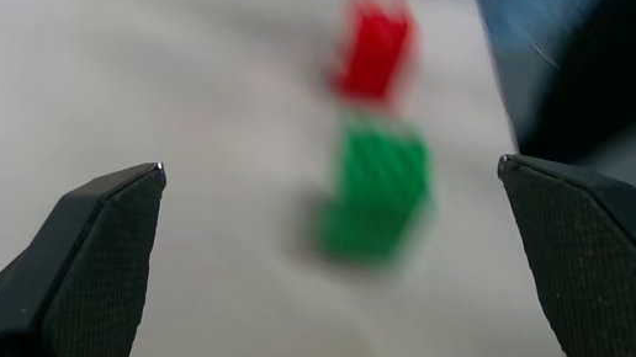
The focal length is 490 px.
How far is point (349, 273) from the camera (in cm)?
17.3
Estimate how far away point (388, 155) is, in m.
0.162
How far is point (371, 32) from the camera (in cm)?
21.7
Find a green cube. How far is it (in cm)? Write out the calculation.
Position in the image: (382, 193)
Edge pixels: (336, 182), (425, 203)
Span in pixels = sqrt((425 - 336)^2 + (203 - 182)^2) = 91 px
Real span: about 3.1 cm
Distance = focal length * real span / span in pixels = 490 * 3.1 / 91 = 16.7 cm
